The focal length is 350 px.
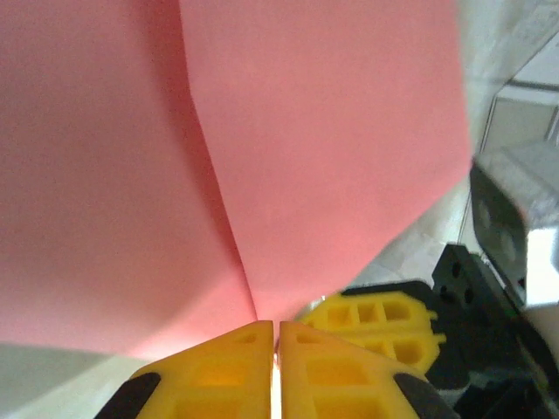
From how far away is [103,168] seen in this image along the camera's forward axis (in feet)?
0.23

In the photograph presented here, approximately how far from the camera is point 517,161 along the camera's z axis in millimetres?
107

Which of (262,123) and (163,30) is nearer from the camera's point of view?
(163,30)

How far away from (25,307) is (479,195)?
0.14m

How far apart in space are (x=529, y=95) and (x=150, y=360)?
288 mm

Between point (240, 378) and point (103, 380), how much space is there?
43 mm

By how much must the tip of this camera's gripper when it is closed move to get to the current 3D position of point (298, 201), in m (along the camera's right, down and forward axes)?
(0.008, -0.038, 0.025)

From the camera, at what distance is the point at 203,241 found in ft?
0.32

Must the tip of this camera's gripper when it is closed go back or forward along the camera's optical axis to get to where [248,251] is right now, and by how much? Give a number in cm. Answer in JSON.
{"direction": "forward", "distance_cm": 1.9}

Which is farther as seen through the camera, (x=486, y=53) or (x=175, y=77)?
(x=486, y=53)

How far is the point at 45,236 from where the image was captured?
0.219 ft

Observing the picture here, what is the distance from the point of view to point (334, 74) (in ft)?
0.36

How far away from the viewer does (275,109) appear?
97 millimetres

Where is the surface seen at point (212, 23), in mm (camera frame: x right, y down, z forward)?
(-13, -42, 75)

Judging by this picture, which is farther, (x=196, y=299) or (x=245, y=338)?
(x=196, y=299)

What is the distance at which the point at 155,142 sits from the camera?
7.6 centimetres

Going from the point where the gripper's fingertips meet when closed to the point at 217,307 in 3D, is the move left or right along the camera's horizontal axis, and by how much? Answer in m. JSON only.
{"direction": "left", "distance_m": 0.019}

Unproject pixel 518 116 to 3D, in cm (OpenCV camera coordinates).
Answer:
(17.5, -6.9, 24.3)

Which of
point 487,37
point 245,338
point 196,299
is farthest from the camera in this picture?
point 487,37

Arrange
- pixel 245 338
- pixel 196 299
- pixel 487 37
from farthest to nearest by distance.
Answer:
pixel 487 37 > pixel 196 299 > pixel 245 338

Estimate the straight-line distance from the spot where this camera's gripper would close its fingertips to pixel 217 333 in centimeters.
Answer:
3.2

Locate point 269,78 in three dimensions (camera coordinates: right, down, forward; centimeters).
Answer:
(-0.1, -3.6, 9.2)

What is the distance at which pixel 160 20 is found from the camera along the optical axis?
0.07 m

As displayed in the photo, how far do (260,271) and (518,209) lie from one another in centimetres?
8.0

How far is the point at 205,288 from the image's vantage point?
0.10 m

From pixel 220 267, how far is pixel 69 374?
4.7 centimetres

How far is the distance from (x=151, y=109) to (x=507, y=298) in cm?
15.1
